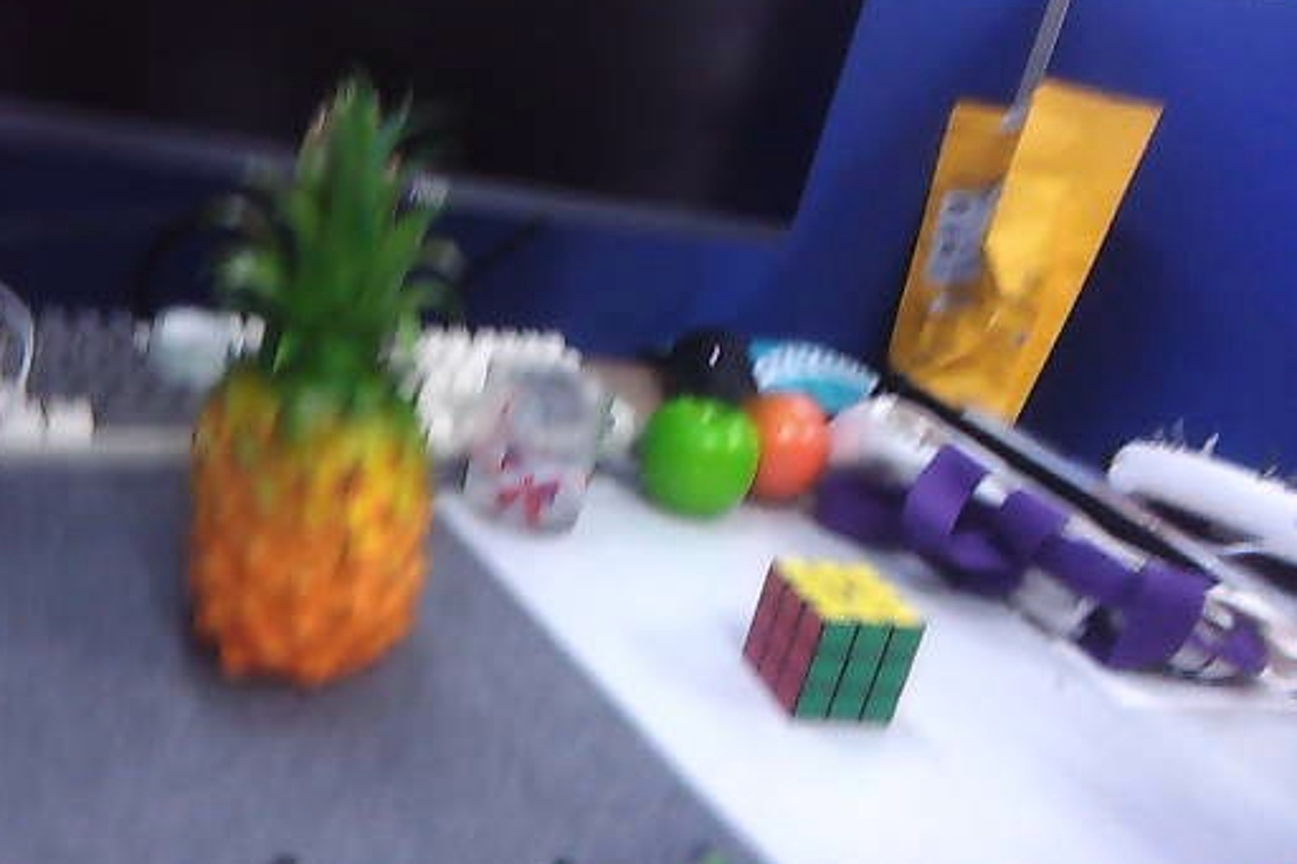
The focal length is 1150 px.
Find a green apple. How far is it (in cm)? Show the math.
Location: (697, 449)
Edge pixels: (642, 457), (758, 457)
Size in the image = 758 − 642 = 116 px
Real size ≈ 7.6 cm
Distance from the camera = focal length × real size / size in the image = 1150 × 7.6 / 116 = 75.3 cm
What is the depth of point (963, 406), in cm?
90.6
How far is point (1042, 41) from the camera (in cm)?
107.5
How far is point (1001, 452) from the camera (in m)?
0.84
